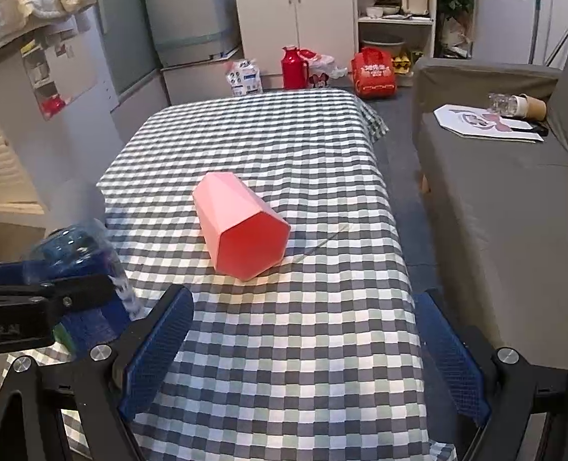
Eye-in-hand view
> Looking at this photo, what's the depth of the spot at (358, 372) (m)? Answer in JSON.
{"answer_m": 0.196}
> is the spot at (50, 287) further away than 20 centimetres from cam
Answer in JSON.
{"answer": false}
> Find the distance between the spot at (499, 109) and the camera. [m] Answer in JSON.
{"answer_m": 0.781}
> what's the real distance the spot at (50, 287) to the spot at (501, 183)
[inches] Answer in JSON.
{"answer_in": 30.8}
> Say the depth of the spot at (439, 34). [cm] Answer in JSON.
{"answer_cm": 157.2}
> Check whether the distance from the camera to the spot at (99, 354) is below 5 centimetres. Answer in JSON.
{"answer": false}
